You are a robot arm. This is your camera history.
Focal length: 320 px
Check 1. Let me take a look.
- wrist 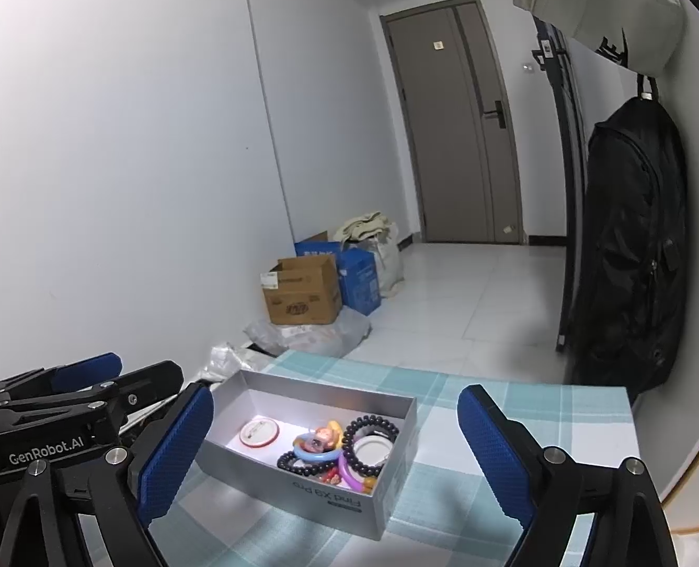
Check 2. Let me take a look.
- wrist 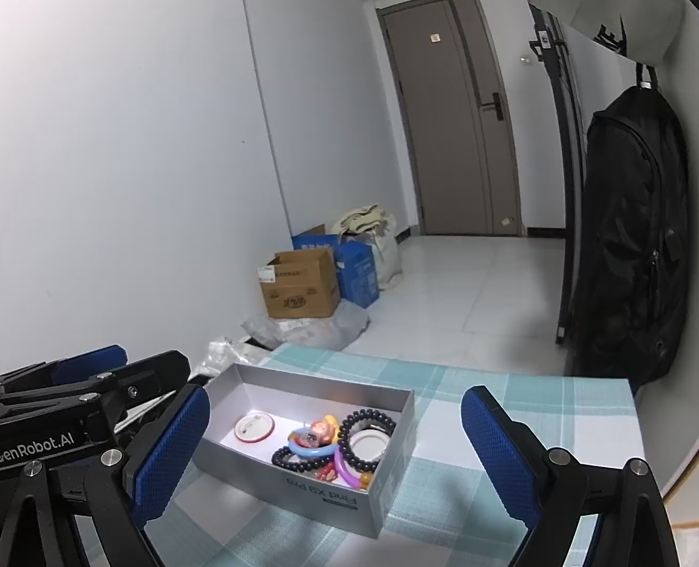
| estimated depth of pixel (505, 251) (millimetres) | 1916 |
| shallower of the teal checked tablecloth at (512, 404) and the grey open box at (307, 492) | grey open box |
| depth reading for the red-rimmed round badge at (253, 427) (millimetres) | 284 |
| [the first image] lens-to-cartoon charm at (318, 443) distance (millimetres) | 236 |
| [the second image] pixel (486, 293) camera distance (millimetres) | 1422 |
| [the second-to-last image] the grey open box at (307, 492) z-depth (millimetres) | 172 |
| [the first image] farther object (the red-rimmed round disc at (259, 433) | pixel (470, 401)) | red-rimmed round disc at (259, 433) |
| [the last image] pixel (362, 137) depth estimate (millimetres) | 1918 |
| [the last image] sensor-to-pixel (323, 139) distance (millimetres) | 1593 |
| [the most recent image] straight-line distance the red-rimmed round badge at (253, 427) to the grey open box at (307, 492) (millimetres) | 137 |
